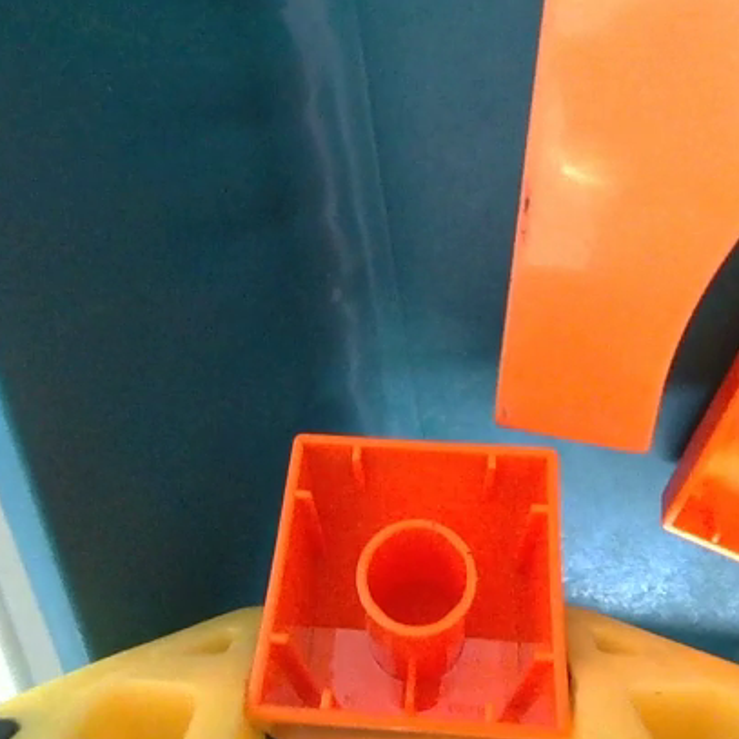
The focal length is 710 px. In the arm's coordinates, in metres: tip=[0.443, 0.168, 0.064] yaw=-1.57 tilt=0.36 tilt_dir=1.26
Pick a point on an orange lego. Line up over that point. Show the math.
Orange lego: at (413, 581)
Spot straight below the gripper: (418, 642)
Error right in the image ~ 0.000 m
Error up in the image ~ 0.010 m
Image right, in the arm's axes = (cos(yaw), sin(yaw)) = (cos(-1.57), sin(-1.57)) = (0.001, -1.000)
Image up, in the arm's axes = (-sin(yaw), cos(yaw)) = (1.000, 0.001)
Move = error right * image right + error up * image up = 0.000 * (0.001, -1.000) + 0.010 * (1.000, 0.001) = (0.010, 0.000) m
New position = tip + move = (0.443, 0.168) + (0.010, 0.000) = (0.453, 0.168) m
Distance to move = sqrt(0.010**2 + 0.000**2) = 0.010 m
Lined up before moving (within 0.02 m)? 0.010 < 0.02, so yes
